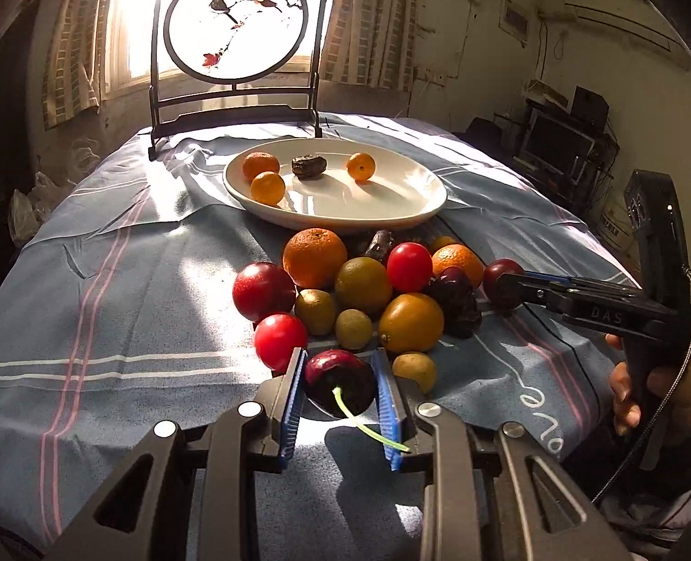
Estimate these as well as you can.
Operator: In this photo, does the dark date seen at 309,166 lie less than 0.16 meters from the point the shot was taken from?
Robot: no
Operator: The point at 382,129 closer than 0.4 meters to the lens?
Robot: no
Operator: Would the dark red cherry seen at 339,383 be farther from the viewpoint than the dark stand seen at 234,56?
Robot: no
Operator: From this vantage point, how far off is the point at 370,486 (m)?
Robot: 0.095
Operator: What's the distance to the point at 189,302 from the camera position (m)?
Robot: 0.177
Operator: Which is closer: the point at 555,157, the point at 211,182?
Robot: point at 211,182
